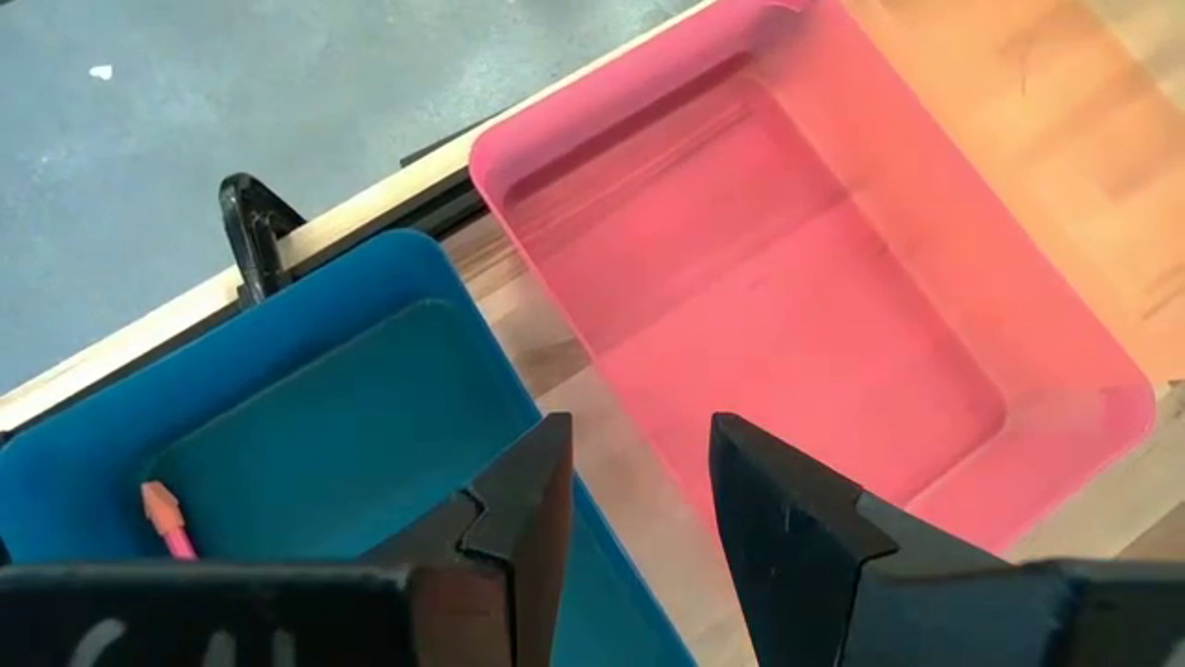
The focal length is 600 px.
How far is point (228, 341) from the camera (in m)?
0.24
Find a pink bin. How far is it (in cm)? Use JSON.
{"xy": [787, 262], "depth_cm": 31.4}
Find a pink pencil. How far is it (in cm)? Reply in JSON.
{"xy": [162, 508], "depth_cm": 27.3}
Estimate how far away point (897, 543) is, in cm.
6.2
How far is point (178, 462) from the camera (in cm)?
28.3
